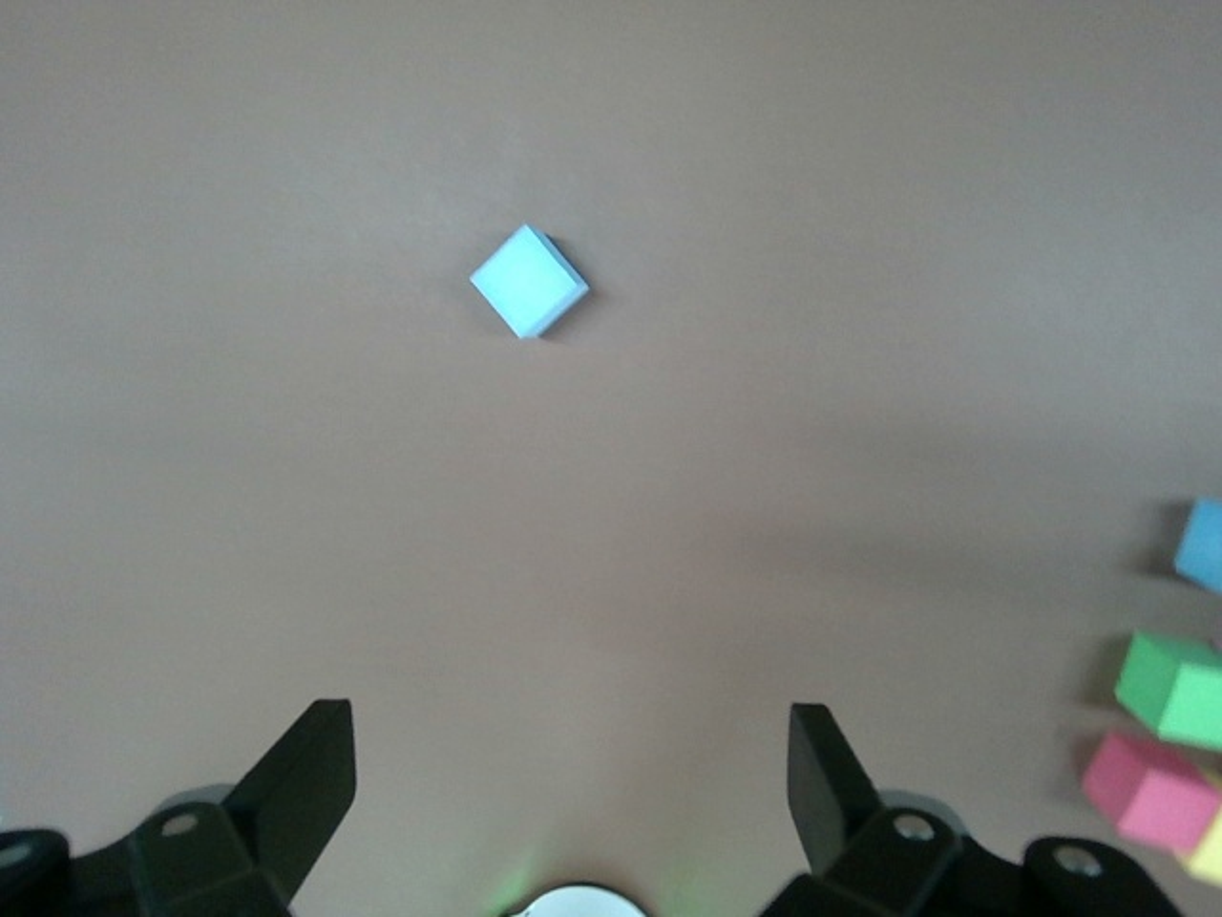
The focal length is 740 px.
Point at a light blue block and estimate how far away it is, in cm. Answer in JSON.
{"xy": [527, 281], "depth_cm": 55.9}
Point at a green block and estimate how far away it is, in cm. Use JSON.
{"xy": [1169, 686], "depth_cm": 57.0}
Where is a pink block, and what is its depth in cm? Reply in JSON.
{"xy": [1142, 784], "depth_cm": 58.7}
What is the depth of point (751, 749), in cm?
68.2
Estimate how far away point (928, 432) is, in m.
0.605
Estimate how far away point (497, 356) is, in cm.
63.4
